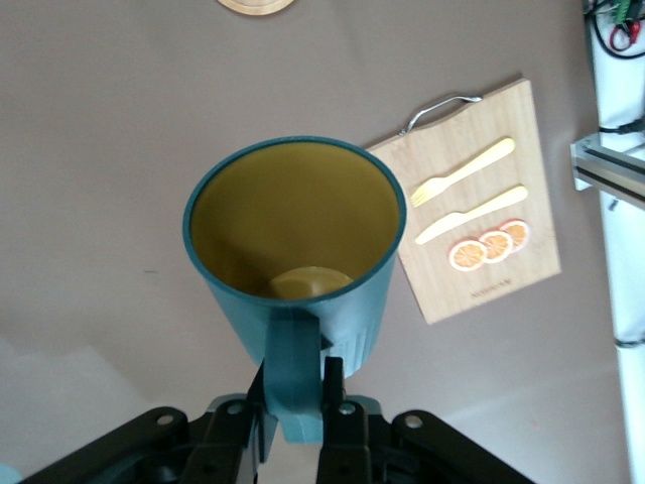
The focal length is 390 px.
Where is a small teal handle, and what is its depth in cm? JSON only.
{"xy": [292, 355], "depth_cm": 12.6}
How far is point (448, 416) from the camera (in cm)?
82.9
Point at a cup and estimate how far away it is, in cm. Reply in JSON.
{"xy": [294, 224], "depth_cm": 20.7}
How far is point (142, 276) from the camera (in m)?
0.60
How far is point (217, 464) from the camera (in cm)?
8.8
